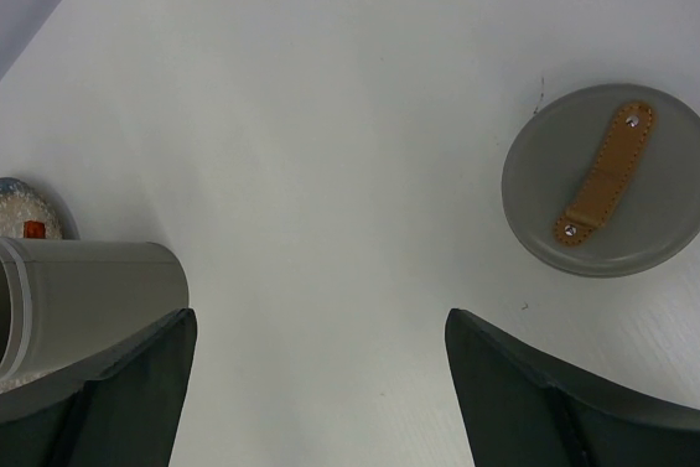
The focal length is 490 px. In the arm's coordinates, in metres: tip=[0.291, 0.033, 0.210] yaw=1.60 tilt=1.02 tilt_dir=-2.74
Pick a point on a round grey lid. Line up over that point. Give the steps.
Round grey lid: at (664, 206)
Spot straight below the gripper: (476, 299)
Gap right in the picture ≈ 0.103 m
Gap up in the picture ≈ 0.051 m
Picture right, in the arm's axes = (cos(yaw), sin(yaw)) = (cos(1.60), sin(1.60)) = (-0.029, 1.000)
Picture up, in the arm's axes = (-sin(yaw), cos(yaw)) = (-1.000, -0.029)
Move = gap right * picture right + gap up * picture up = 0.103 * (-0.029, 1.000) + 0.051 * (-1.000, -0.029) = (-0.054, 0.102) m
New position = tip + move = (0.291, 0.033) + (-0.054, 0.102) = (0.237, 0.135) m
Length of the move = sqrt((-0.054)^2 + 0.102^2) = 0.115 m
Lined up to begin with (within 0.02 m)? 0.115 >= 0.02, so no
